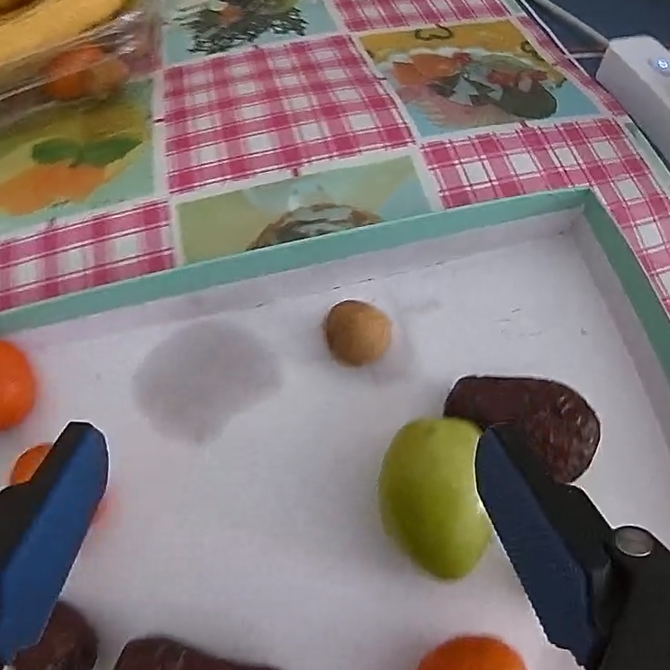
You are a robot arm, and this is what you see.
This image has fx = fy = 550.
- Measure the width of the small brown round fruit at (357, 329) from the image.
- Something like 25 millimeters.
